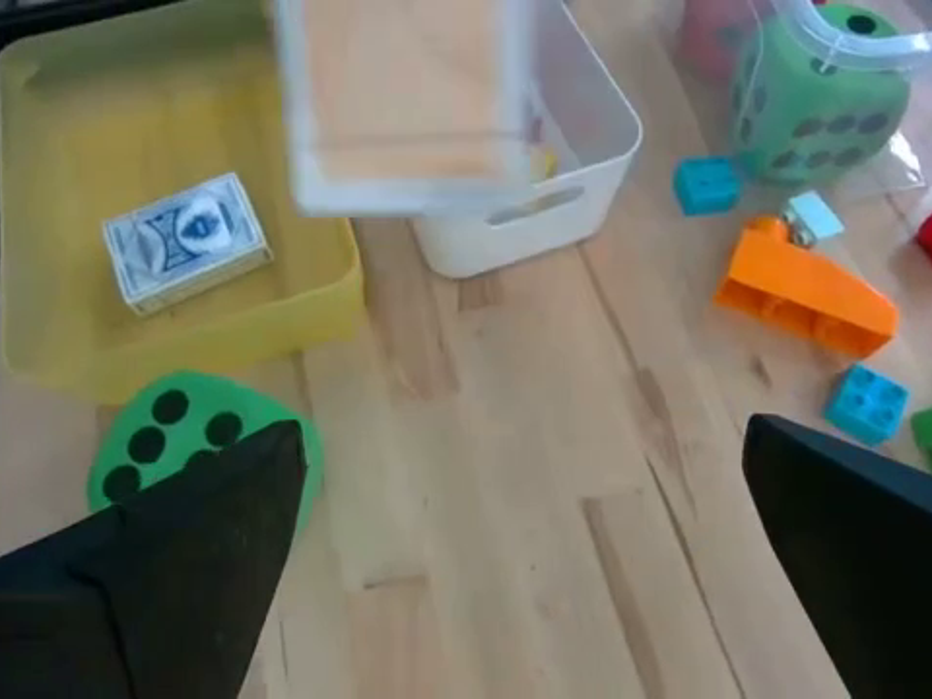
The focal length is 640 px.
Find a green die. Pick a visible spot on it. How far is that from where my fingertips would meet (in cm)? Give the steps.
Where the fingertips would meet: pixel (540, 453), depth: about 10.9 cm
Green die: pixel (818, 113), depth: about 32.8 cm
Ahead = object depth - fingertip depth = 32.8 - 10.9 = 21.9 cm
Right of the fingertips: about 16.7 cm
Down from the fingertips: about -14.0 cm
Straight-line distance = sqrt(ahead^2 + right^2 + down^2) = sqrt(21.9^2 + 16.7^2 + (-14.0)^2) = 30.9 cm
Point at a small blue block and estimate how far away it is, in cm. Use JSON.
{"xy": [865, 406], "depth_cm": 33.9}
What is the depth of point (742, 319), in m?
0.384
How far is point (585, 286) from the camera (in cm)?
39.8
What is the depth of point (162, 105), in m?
0.468
